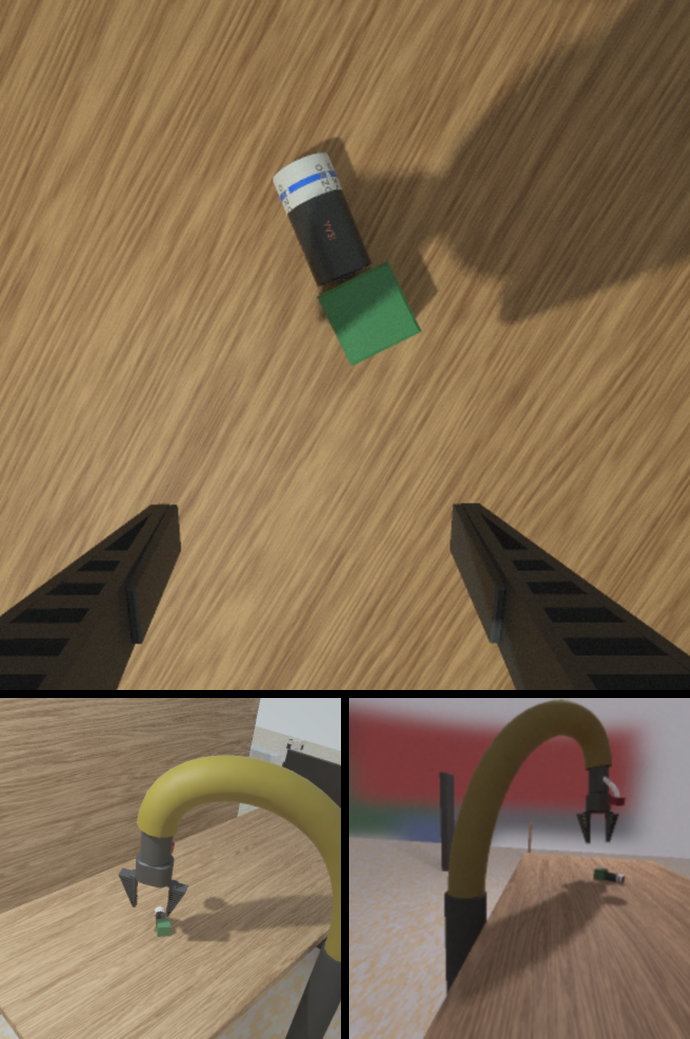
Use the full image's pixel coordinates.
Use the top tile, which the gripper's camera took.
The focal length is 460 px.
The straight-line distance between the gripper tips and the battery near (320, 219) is 12.0 cm.
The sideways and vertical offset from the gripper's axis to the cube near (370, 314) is 2.2 cm to the right and 4.3 cm up.
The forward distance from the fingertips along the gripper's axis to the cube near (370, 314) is 7.7 cm.
